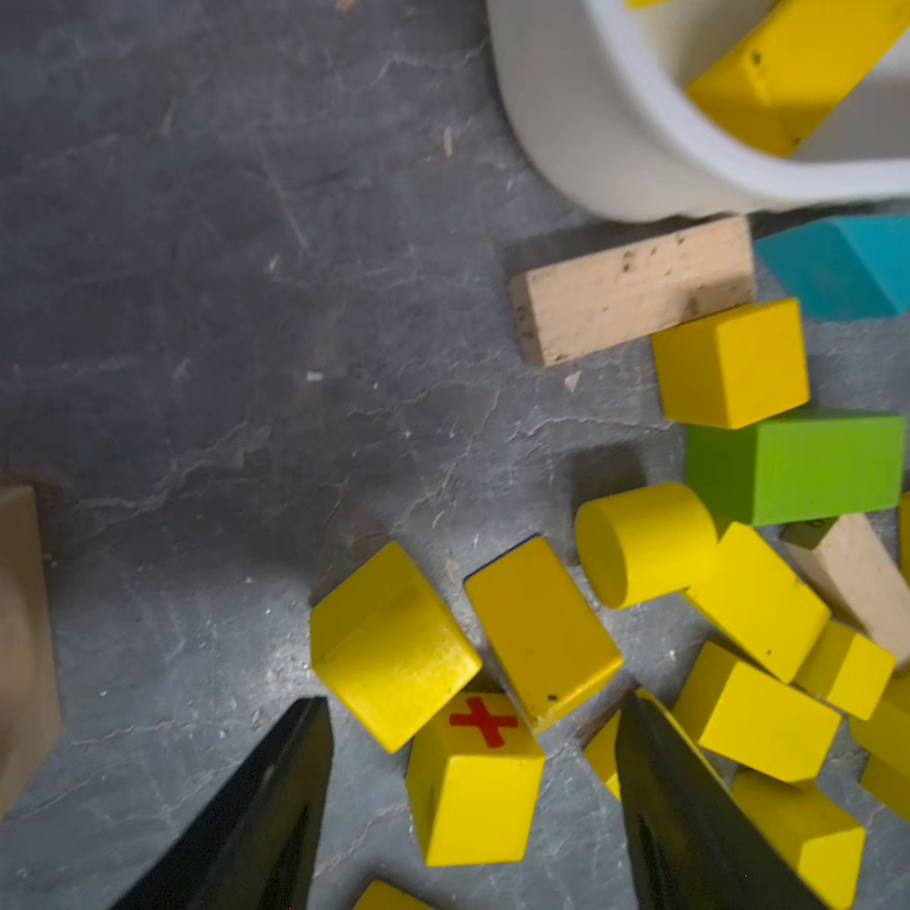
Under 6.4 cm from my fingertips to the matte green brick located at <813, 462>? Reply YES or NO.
NO
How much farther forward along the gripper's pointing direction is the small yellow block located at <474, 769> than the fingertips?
1.8 cm
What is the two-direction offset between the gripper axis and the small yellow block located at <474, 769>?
0.1 cm to the right, then 4.0 cm down
